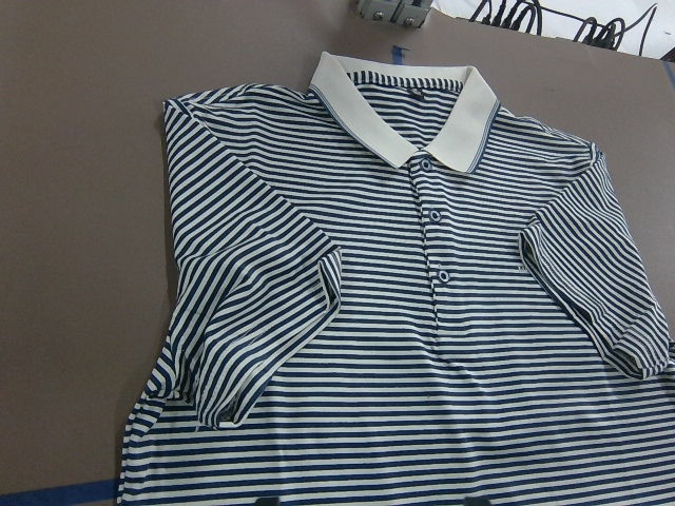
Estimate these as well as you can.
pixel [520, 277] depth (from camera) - 40.9 cm
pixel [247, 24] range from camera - 42.0 cm
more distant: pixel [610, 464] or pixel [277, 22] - pixel [277, 22]
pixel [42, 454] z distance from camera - 26.1 cm
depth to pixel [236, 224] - 34.1 cm
